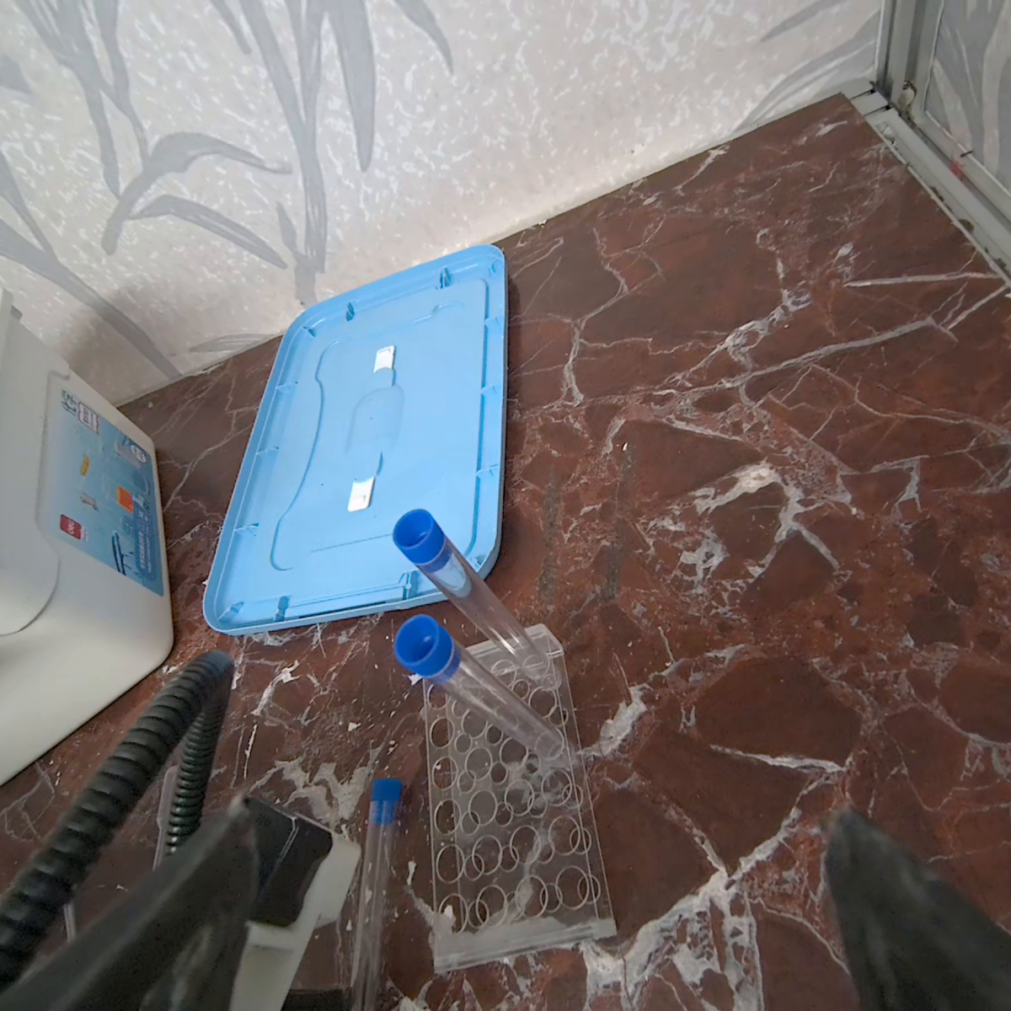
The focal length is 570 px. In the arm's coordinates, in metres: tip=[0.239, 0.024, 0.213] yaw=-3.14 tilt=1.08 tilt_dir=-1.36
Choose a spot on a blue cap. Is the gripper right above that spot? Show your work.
Blue cap: pixel (428, 650)
Where the gripper would land: (693, 878)
Error right in the image: about -0.053 m
Error up in the image: about 0.054 m
Image right, in the arm's axes = (cos(yaw), sin(yaw)) = (cos(-3.14), sin(-3.14)) = (-1.000, -0.002)
Image up, in the arm's axes = (-sin(yaw), cos(yaw)) = (0.002, -1.000)
Move = error right * image right + error up * image up = -0.053 * (-1.000, -0.002) + 0.054 * (0.002, -1.000) = (0.053, -0.054) m
New position = tip + move = (0.239, 0.024) + (0.053, -0.054) = (0.292, -0.030) m
Length of the move = sqrt(0.053^2 + (-0.054)^2) = 0.076 m
Lined up (within 0.02 m)? 0.076 >= 0.02, so no
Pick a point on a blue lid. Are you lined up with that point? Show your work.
Blue lid: pixel (377, 433)
Where the gripper would land: (693, 878)
Error right in the image: about -0.212 m
Error up in the image: about 0.301 m
Image right, in the arm's axes = (cos(yaw), sin(yaw)) = (cos(-3.14), sin(-3.14)) = (-1.000, -0.002)
Image up, in the arm's axes = (-sin(yaw), cos(yaw)) = (0.002, -1.000)
Move = error right * image right + error up * image up = -0.212 * (-1.000, -0.002) + 0.301 * (0.002, -1.000) = (0.213, -0.301) m
New position = tip + move = (0.239, 0.024) + (0.213, -0.301) = (0.452, -0.277) m
Length of the move = sqrt(0.213^2 + (-0.301)^2) = 0.369 m
Lined up (within 0.02 m)? 0.369 >= 0.02, so no
